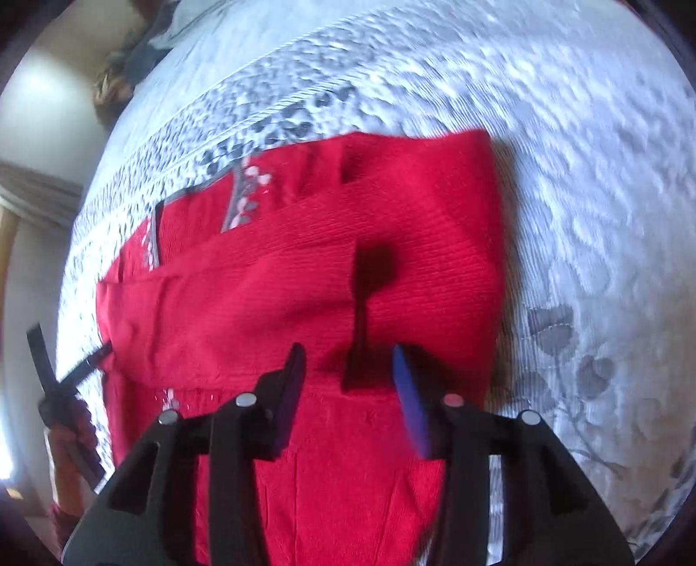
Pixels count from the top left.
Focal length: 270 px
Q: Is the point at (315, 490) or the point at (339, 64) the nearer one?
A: the point at (315, 490)
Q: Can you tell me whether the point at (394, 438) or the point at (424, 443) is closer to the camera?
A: the point at (424, 443)
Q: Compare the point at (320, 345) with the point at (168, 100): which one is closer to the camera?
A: the point at (320, 345)
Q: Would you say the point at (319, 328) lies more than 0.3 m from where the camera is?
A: no
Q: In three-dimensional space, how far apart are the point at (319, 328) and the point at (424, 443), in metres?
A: 0.085 m
